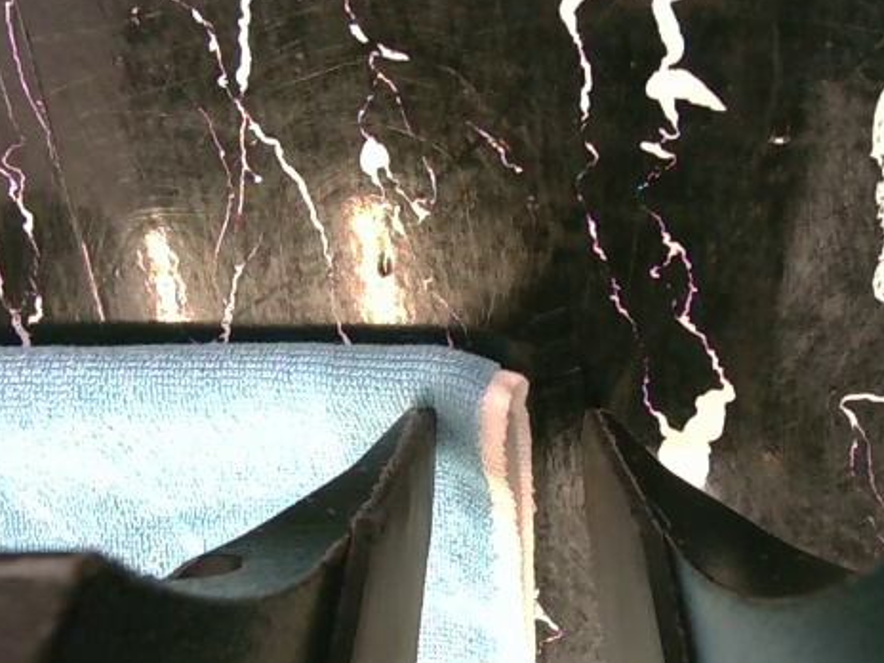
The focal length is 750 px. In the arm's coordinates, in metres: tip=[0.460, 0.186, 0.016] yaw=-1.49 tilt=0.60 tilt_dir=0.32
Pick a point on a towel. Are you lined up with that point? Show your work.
Towel: at (141, 456)
Where the gripper would land if it went straight down: (507, 429)
Error right in the image ≈ -0.080 m
Error up in the image ≈ -0.010 m
Image right, in the arm's axes = (cos(yaw), sin(yaw)) = (cos(-1.49), sin(-1.49)) = (0.081, -0.997)
Image up, in the arm's axes = (-sin(yaw), cos(yaw)) = (0.997, 0.081)
Move = error right × image right + error up × image up = -0.080 × (0.081, -0.997) + (-0.010) × (0.997, 0.081) = (-0.016, 0.079) m
Target = tip + move = (0.460, 0.186) + (-0.016, 0.079) = (0.444, 0.265) m
Length of the move = √((-0.016)² + 0.079²) = 0.081 m
Lined up (within 0.02 m)? 0.081 ≥ 0.02, so no
